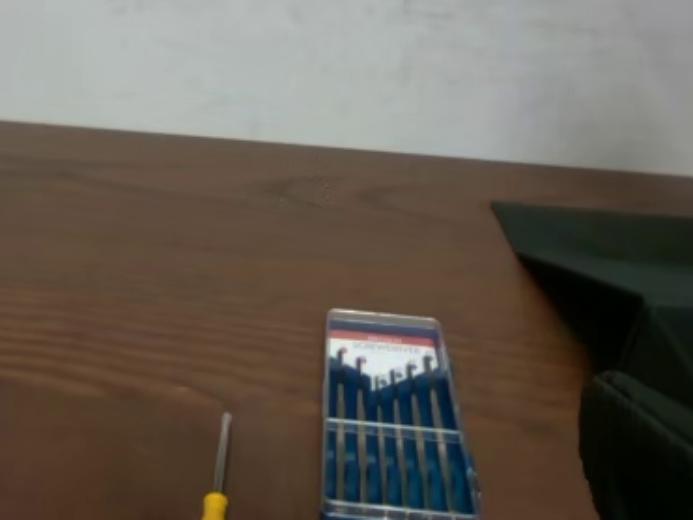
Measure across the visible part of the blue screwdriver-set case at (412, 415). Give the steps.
Actual size ≈ 7.2 cm
Edges: (324, 415), (460, 415)
Size in pixels = 460 - 324 = 136 px
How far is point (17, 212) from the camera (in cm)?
49.0
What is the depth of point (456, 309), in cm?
40.9
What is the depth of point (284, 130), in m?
0.62
